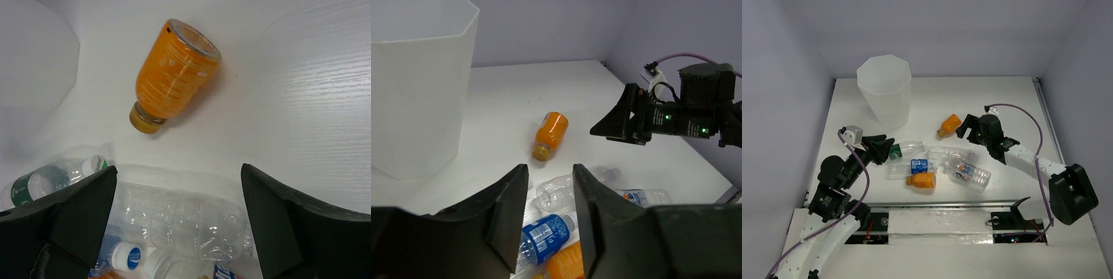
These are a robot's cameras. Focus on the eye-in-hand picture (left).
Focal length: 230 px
Along the gripper's axis, how far is the orange bottle at column 174, row 64 ahead of the jaws? 10.1 centimeters
Give me the side offset to the orange bottle at column 174, row 64, measured from the fingertips. left 0.5 centimeters
